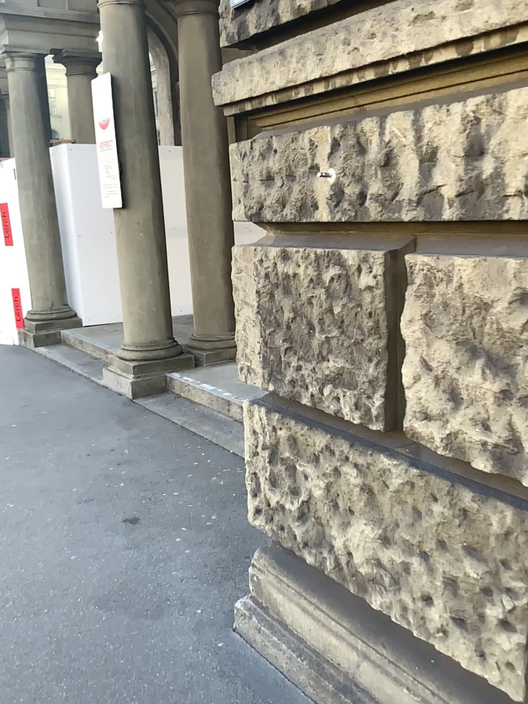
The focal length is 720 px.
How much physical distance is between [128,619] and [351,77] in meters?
2.04

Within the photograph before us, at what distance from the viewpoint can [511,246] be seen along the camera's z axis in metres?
1.46

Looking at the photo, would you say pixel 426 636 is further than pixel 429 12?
Yes

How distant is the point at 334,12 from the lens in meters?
1.79

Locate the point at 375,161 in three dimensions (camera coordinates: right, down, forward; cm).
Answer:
(26, -44, 169)

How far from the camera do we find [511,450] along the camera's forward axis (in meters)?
1.44

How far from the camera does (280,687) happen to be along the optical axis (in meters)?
2.21

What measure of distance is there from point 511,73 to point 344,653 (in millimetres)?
1584

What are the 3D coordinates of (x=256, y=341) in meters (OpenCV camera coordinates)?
(-0.02, -0.03, 2.25)

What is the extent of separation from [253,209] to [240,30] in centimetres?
50

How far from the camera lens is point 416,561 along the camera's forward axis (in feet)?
5.77

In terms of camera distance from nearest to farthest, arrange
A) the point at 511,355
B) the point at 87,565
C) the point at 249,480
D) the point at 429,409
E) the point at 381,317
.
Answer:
the point at 511,355 < the point at 429,409 < the point at 381,317 < the point at 249,480 < the point at 87,565

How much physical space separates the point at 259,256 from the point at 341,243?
373 millimetres

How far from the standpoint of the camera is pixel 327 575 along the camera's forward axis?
2.16m

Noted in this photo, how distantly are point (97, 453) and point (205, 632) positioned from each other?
2.31 m

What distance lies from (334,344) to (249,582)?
106cm

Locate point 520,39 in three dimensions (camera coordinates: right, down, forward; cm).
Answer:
(46, -56, 130)

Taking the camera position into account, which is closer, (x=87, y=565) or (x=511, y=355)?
(x=511, y=355)

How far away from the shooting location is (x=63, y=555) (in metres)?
3.24

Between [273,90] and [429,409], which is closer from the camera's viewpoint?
[429,409]

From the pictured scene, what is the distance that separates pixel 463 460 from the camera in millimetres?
1578

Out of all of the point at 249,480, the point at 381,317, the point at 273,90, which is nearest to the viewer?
the point at 381,317

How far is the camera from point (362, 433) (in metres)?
1.89
